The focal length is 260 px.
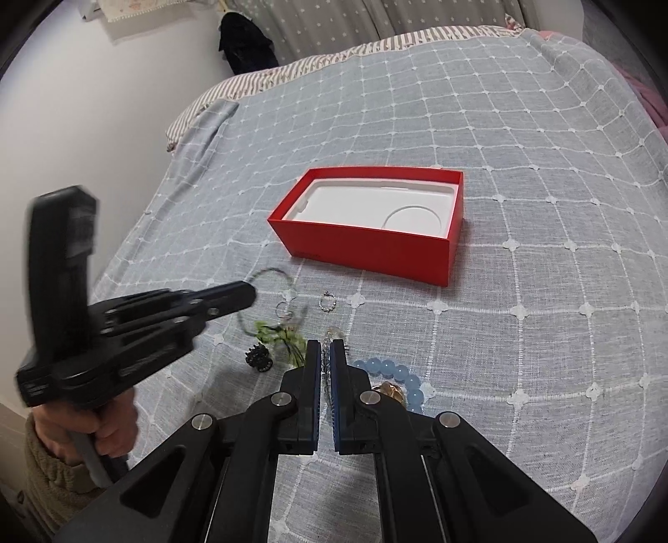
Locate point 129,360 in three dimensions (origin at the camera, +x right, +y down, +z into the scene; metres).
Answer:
(-0.094, 0.038, 0.092)

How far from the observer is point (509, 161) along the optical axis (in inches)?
10.12

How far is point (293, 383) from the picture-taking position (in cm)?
8.9

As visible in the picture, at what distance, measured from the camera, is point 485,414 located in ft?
0.433

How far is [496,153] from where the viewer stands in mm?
278

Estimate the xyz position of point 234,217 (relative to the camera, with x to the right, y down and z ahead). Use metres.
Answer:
(-0.162, -0.111, 0.421)

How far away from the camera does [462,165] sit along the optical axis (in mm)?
286

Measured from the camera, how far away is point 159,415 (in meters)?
0.232

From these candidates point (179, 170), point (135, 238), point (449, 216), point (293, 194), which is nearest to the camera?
point (449, 216)

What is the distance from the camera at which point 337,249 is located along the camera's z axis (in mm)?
239

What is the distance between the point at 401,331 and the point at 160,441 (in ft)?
0.964

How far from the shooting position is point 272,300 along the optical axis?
0.269 metres

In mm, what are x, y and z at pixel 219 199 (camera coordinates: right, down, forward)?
(-234, -179, 508)

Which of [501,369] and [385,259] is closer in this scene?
[501,369]

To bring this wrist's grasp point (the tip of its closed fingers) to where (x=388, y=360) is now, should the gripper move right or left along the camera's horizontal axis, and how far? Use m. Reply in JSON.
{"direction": "right", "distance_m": 0.047}

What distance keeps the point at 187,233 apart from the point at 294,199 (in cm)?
32.6

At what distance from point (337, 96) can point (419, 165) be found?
0.438m

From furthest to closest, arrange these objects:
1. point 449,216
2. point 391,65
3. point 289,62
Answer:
point 289,62, point 391,65, point 449,216

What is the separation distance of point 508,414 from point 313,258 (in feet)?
0.775

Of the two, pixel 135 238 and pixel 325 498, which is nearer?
pixel 325 498

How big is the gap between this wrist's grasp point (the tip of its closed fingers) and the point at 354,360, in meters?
0.079

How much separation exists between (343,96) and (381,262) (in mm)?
586

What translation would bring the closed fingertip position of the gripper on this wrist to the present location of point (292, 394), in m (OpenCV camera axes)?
(-0.012, 0.001, -0.050)

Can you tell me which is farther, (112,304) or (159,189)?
(159,189)

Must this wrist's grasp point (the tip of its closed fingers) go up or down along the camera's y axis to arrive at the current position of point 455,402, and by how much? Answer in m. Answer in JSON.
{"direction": "down", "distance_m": 0.047}

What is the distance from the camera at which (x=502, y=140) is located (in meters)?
0.290

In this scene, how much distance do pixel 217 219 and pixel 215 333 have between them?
10.43 inches
